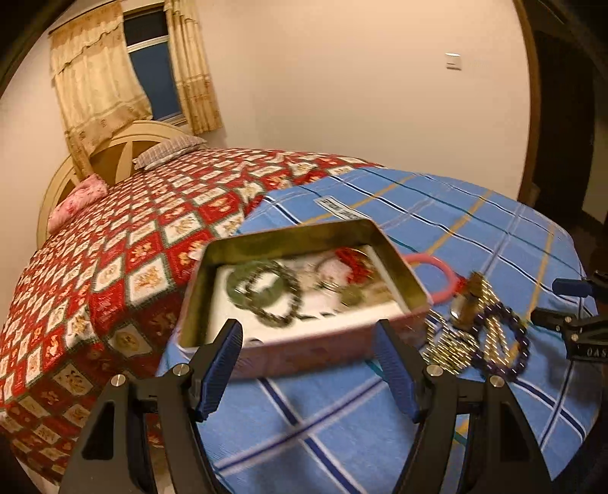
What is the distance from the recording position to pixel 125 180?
147.2cm

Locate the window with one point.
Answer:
(158, 68)

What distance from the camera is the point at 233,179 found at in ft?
2.003

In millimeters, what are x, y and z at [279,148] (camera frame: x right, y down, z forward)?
(-269, -1149, 2151)

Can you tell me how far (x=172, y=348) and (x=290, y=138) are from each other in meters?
2.138

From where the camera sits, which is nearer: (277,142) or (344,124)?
(344,124)

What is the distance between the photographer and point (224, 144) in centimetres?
209.3

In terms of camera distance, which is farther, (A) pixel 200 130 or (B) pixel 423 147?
(A) pixel 200 130

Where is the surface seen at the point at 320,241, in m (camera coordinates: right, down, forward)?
(0.017, -0.024, 0.281)

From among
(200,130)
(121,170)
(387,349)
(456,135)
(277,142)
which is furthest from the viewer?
(277,142)

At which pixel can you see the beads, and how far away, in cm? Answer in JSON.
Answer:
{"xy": [483, 334], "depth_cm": 16.7}

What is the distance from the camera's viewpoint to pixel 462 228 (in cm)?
29.6

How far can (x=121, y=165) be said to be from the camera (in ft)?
4.644

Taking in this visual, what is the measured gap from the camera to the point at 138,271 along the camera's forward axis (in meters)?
0.336

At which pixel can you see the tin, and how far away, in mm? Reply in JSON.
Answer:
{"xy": [304, 289], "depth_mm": 246}

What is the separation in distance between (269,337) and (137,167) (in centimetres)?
184.4

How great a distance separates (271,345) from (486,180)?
1.406 metres

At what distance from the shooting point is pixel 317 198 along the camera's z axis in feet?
1.296

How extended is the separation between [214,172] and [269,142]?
1693mm

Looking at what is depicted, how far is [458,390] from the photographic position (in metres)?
0.060
